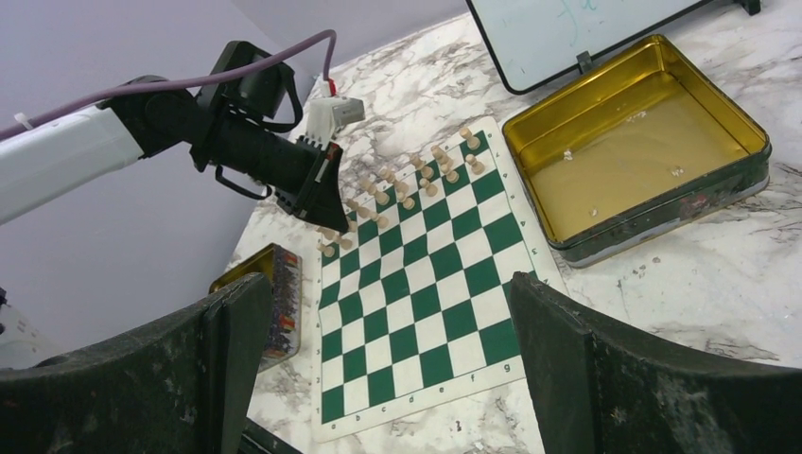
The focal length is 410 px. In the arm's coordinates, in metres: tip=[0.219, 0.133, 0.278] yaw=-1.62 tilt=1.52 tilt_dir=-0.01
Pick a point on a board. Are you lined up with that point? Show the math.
Board: pixel (416, 345)
Spot straight below the gripper: (595, 412)
Offset right in the image ≈ -0.167 m
Offset up in the image ≈ 0.091 m
Image right, in the arm's axes = (cos(yaw), sin(yaw)) = (cos(-1.62), sin(-1.62)) = (-0.049, -0.999)
Image up, in the arm's axes = (-sin(yaw), cos(yaw)) = (0.999, -0.049)
Move = offset right * image right + offset up * image up = -0.167 * (-0.049, -0.999) + 0.091 * (0.999, -0.049) = (0.099, 0.162) m
Target = tip + move = (0.219, 0.133) + (0.099, 0.162) = (0.318, 0.295) m
Distance to move = sqrt(0.099^2 + 0.162^2) = 0.190 m
Lined up (within 0.02 m)? 0.190 >= 0.02, so no
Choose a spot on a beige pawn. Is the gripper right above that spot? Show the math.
Beige pawn: pixel (466, 134)
Spot straight below the gripper: (595, 412)
Offset right in the image ≈ -0.058 m
Offset up in the image ≈ 0.332 m
Image right, in the arm's axes = (cos(yaw), sin(yaw)) = (cos(-1.62), sin(-1.62)) = (-0.049, -0.999)
Image up, in the arm's axes = (-sin(yaw), cos(yaw)) = (0.999, -0.049)
Move = offset right * image right + offset up * image up = -0.058 * (-0.049, -0.999) + 0.332 * (0.999, -0.049) = (0.335, 0.042) m
Target = tip + move = (0.219, 0.133) + (0.335, 0.042) = (0.554, 0.175) m
Distance to move = sqrt(0.335^2 + 0.042^2) = 0.338 m
Lined up (within 0.02 m)? 0.338 >= 0.02, so no
